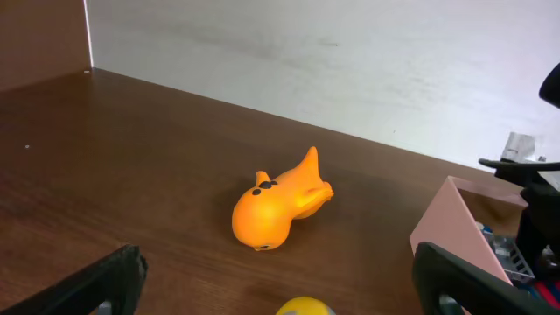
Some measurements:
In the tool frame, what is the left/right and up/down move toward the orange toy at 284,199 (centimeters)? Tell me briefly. Shift 0.4 centimeters right and 9.8 centimeters down.
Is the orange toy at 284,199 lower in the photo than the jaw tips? No.
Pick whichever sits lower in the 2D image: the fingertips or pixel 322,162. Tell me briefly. The fingertips are lower in the 2D image.
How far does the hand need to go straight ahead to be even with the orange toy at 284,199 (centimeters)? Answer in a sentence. Measured along the approach axis, the fingertips are short of the orange toy at 284,199 by 17.8 centimeters.
